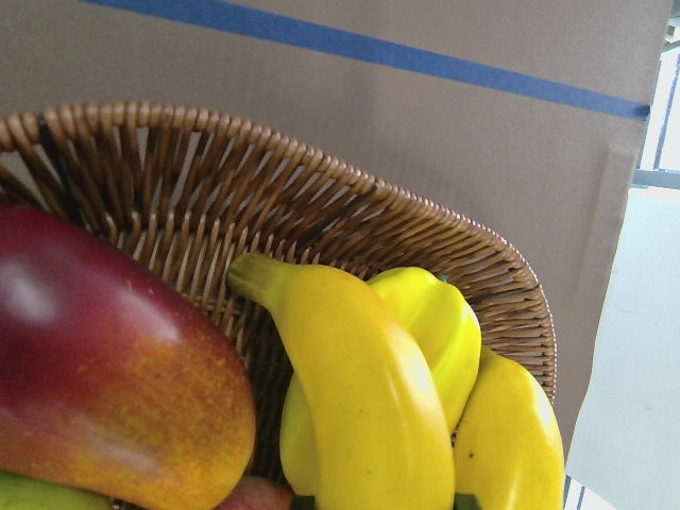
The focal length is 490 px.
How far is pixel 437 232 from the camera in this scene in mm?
203

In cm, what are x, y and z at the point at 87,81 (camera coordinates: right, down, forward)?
(-8.5, -5.8, 16.4)

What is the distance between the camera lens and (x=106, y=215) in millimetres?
167

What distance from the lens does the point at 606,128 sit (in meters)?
0.296

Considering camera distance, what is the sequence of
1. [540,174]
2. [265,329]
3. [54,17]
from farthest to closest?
[540,174] → [265,329] → [54,17]

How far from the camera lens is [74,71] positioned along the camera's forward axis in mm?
162

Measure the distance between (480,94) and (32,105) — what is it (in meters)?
0.193

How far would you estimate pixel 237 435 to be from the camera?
160 mm

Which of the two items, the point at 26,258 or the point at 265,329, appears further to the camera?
the point at 265,329

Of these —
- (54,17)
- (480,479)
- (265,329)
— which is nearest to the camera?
(54,17)

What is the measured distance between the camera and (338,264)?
0.711 ft

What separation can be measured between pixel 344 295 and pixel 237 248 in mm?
63

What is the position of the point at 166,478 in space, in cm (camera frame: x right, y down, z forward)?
(-5.2, 6.7, 14.5)

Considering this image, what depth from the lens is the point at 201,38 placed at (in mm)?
178

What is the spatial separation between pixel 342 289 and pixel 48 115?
0.306 feet

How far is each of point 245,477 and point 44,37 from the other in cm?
17.5

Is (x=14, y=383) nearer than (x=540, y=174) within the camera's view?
Yes

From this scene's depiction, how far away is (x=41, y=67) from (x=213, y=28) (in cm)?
5.9

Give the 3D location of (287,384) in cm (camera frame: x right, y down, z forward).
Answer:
(-2.4, 5.9, 22.0)

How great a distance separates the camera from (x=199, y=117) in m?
0.145

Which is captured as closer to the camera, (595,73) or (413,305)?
(413,305)

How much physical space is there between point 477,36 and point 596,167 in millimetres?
124

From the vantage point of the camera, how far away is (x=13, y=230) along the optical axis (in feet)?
0.418
